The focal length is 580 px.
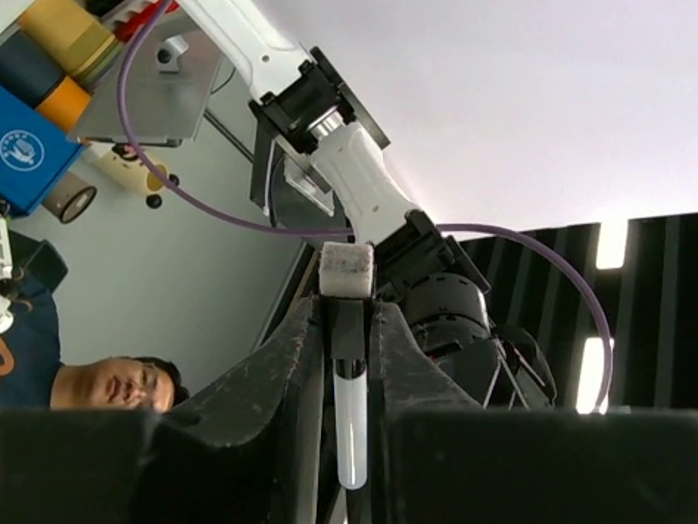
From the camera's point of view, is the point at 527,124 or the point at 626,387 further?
the point at 626,387

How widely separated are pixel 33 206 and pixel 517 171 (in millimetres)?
2019

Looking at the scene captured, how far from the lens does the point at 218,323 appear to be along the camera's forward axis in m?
3.172

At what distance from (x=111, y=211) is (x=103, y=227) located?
83 mm

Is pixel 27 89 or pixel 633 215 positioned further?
pixel 27 89

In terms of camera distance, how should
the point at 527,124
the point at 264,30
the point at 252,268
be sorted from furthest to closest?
1. the point at 252,268
2. the point at 527,124
3. the point at 264,30

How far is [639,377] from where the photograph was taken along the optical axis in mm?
2107

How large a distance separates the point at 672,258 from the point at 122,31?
253.6 cm

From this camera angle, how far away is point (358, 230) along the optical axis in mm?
472

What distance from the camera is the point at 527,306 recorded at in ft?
8.446

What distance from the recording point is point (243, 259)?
3295mm

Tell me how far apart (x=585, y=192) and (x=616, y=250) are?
5.316 ft

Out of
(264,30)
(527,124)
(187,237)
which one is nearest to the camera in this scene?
(264,30)

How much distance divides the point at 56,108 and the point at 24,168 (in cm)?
33.1

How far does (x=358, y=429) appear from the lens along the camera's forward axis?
0.181m

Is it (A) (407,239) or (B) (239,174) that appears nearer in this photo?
(A) (407,239)

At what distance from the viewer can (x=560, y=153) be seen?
0.860 meters

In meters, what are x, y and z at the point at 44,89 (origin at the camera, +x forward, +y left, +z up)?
(2.394, 1.250, 0.713)

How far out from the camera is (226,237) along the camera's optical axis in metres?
3.210

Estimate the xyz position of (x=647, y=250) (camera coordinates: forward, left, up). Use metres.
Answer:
(2.327, -1.231, 0.046)

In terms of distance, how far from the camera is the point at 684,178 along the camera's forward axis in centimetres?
82.1

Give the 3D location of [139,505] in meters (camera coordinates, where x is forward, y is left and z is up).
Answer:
(0.041, 0.015, -0.017)

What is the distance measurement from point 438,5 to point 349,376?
0.669 m
